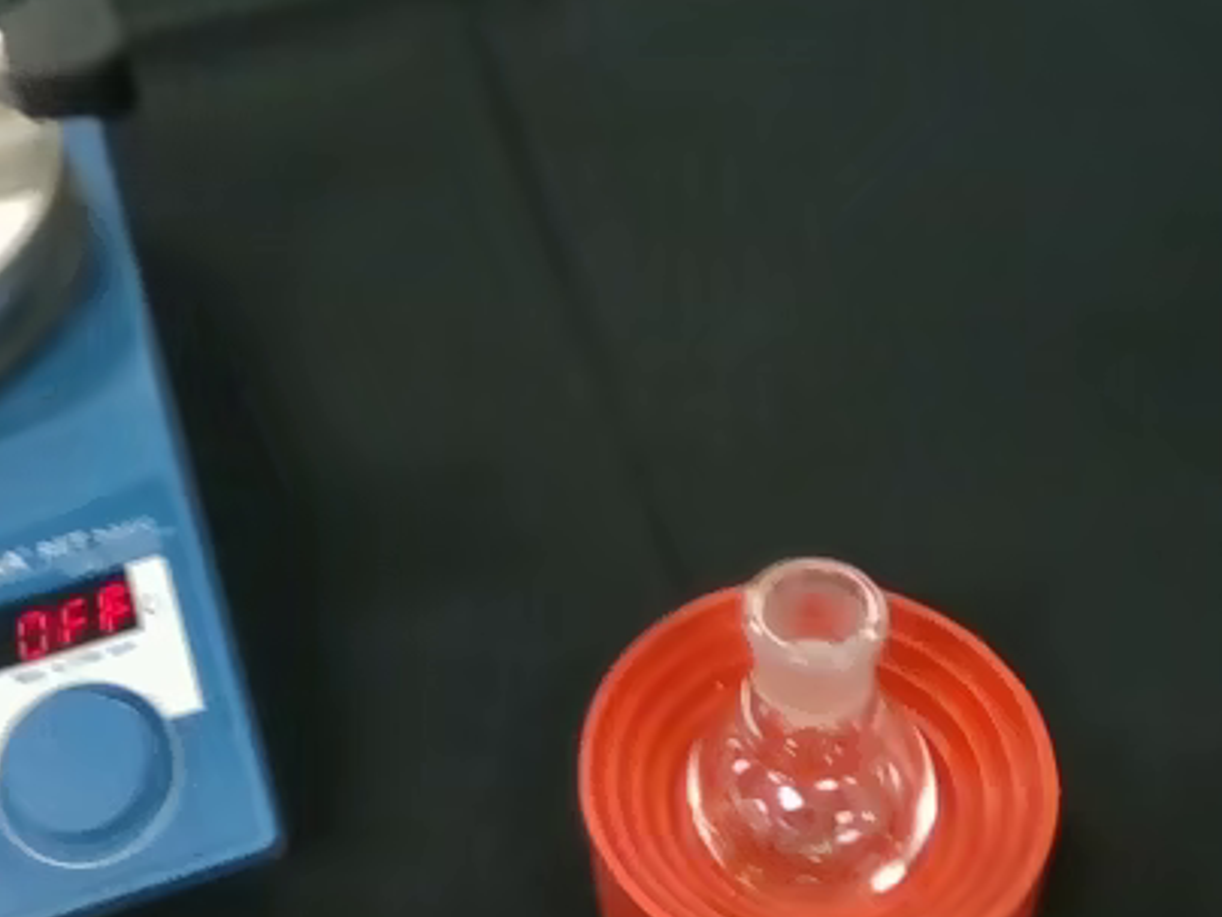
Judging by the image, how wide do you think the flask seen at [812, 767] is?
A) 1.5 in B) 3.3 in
A)
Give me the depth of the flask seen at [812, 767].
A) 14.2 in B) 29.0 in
A)
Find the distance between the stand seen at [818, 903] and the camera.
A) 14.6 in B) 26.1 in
A)
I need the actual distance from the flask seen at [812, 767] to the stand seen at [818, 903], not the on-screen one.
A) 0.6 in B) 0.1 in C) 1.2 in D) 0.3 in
C)
